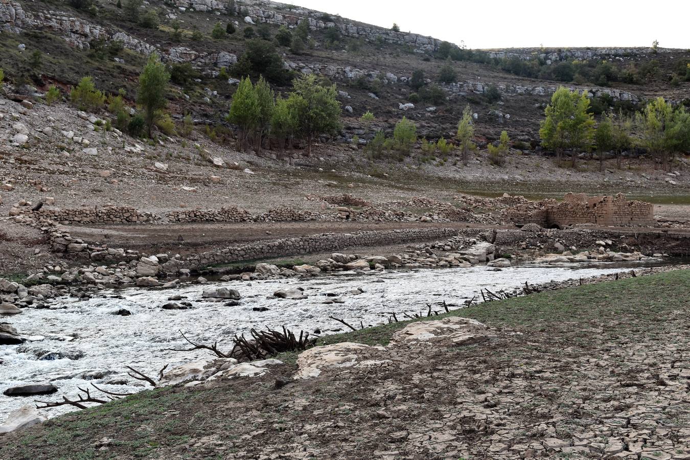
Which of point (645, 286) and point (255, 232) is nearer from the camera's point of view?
point (645, 286)

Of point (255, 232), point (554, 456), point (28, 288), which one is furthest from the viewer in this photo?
point (255, 232)

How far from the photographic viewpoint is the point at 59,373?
32.1 ft

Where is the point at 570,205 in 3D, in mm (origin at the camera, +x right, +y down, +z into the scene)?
(14894, -1602, 36188)

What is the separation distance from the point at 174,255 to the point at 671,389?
1938cm

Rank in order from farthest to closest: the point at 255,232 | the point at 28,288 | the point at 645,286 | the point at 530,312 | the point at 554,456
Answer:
the point at 255,232 → the point at 28,288 → the point at 645,286 → the point at 530,312 → the point at 554,456

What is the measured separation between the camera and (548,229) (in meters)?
33.3

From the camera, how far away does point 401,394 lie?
6484mm

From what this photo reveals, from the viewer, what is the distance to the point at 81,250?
2094cm

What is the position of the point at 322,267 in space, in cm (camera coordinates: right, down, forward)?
(-94, 153, 2261)

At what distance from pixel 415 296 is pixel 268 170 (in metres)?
36.1

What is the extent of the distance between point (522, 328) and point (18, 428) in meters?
7.62

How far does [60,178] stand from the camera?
3042 centimetres

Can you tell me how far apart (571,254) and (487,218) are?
34.8 ft

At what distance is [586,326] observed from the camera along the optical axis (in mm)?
9195

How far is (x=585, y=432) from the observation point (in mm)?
4996

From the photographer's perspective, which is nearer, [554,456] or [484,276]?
[554,456]

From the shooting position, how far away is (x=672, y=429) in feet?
15.9

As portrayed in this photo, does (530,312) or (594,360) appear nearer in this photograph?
(594,360)

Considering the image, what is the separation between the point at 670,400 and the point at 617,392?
522 millimetres

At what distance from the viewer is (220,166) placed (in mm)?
46094

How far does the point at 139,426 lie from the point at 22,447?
1.25 meters

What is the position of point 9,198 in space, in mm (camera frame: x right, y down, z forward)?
(-15625, -1464, 25531)
